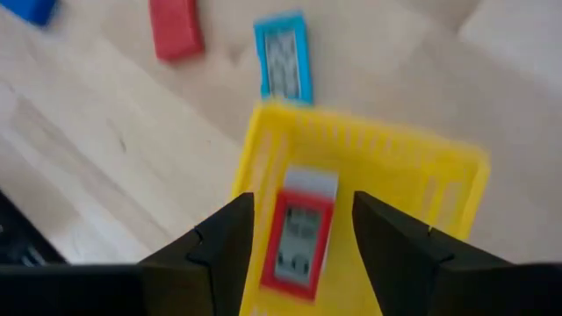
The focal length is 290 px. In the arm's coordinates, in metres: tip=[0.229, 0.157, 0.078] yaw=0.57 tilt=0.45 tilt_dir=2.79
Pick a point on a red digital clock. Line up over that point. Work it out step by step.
Red digital clock: pixel (303, 211)
Going straight down, the gripper lands at: (330, 185)
Offset right in the image ≈ -0.014 m
Offset up in the image ≈ -0.015 m
Image right, in the arm's axes = (cos(yaw), sin(yaw)) = (cos(0.57), sin(0.57)) = (0.842, 0.540)
Image up, in the arm's axes = (-sin(yaw), cos(yaw)) = (-0.540, 0.842)
Move = offset right · image right + offset up · image up = -0.014 · (0.842, 0.540) + (-0.015) · (-0.540, 0.842) = (-0.004, -0.020) m
Goal = tip + move = (0.229, 0.157) + (-0.004, -0.020) = (0.225, 0.137) m
Distance to move = √((-0.004)² + (-0.020)²) = 0.02040 m
Lined up before the move (within 0.02 m)? 0.02040 ≥ 0.02, so no
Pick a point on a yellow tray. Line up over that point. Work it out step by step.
Yellow tray: pixel (371, 156)
Going straight down, the gripper lands at: (330, 185)
Offset right in the image ≈ 0.025 m
Offset up in the image ≈ 0.018 m
Image right, in the arm's axes = (cos(yaw), sin(yaw)) = (cos(0.57), sin(0.57)) = (0.842, 0.540)
Image up, in the arm's axes = (-sin(yaw), cos(yaw)) = (-0.540, 0.842)
Move = offset right · image right + offset up · image up = 0.025 · (0.842, 0.540) + 0.018 · (-0.540, 0.842) = (0.011, 0.029) m
Goal = tip + move = (0.229, 0.157) + (0.011, 0.029) = (0.240, 0.186) m
Distance to move = √(0.011² + 0.029²) = 0.031 m
Lined up before the move (within 0.02 m)? 0.031 ≥ 0.02, so no
